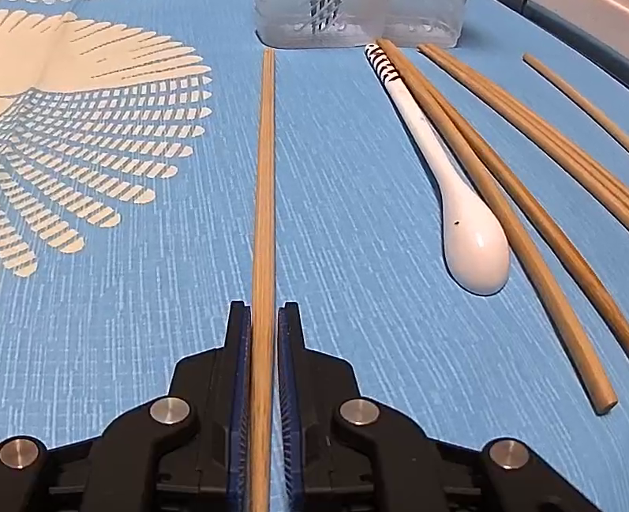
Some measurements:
**Which object lies further away from the lens, the spot at (584,323) or the spot at (430,157)? Reply in plain English.**
The spot at (430,157), by depth.

**Let me know the depth of the spot at (229,245). Give it in metres. Reply in plain English.**
Its depth is about 0.156 m.

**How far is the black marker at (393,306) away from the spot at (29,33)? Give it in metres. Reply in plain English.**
The camera can't see the black marker from here.

**Say which is more distant from the camera: the spot at (225,85) or the single wooden chopstick at (265,187). Reply in plain English.**
The spot at (225,85) is the more distant one.

**Find the white spoon. Give the pixel, then the depth in metres.**
(454,187), 0.170 m

**The blue patterned cloth at (76,195) or the spot at (270,111): which one is farther away from the camera? Reply in plain English.**
The spot at (270,111) is more distant.

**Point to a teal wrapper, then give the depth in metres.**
I don't see the teal wrapper anywhere in the frame.

